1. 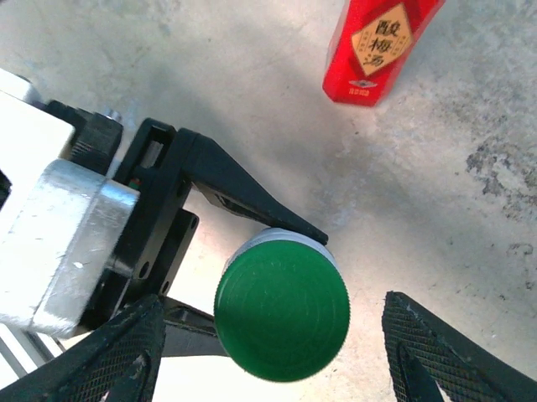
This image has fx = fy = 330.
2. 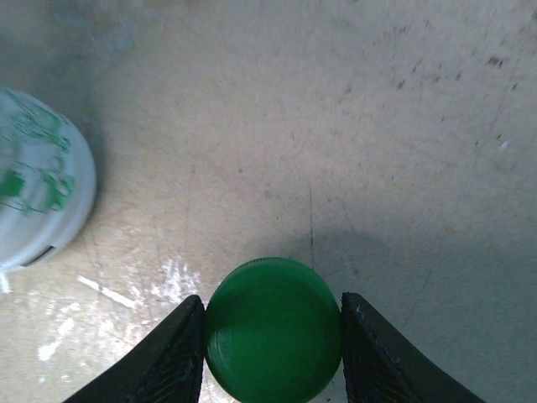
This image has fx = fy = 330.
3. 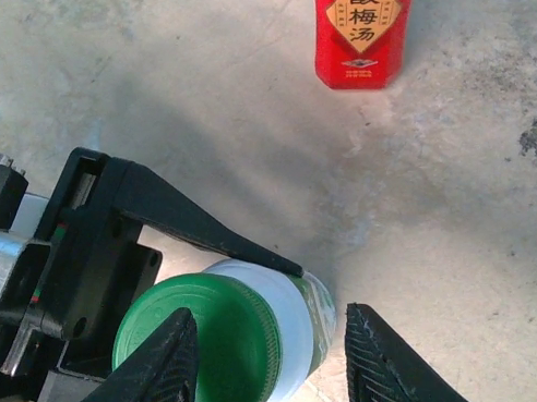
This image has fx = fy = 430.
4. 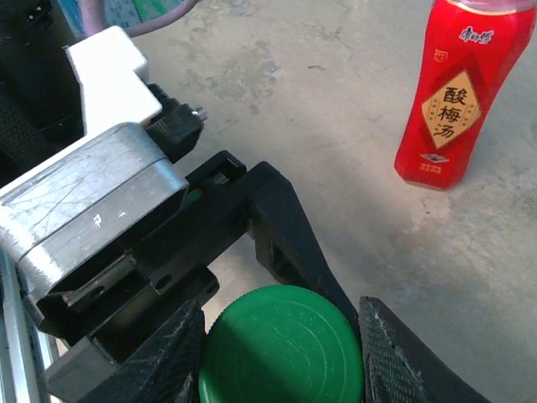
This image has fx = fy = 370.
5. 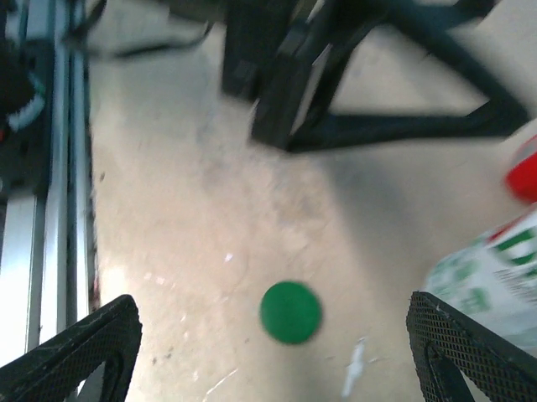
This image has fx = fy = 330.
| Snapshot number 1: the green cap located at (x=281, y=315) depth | 93 millimetres. |
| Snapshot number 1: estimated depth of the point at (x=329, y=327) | 93 millimetres. |
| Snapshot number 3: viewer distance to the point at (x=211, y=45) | 352 millimetres. |
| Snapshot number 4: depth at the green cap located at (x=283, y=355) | 86 millimetres. |
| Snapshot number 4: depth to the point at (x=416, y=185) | 347 millimetres. |
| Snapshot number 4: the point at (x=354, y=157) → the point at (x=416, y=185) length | 68 millimetres. |
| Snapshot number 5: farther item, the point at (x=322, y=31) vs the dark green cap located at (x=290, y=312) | The dark green cap located at (x=290, y=312). |
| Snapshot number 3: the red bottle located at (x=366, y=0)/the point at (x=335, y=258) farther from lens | The point at (x=335, y=258). |
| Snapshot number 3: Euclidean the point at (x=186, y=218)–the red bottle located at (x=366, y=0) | 149 millimetres. |
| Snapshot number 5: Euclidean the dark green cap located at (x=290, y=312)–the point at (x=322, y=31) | 173 millimetres. |
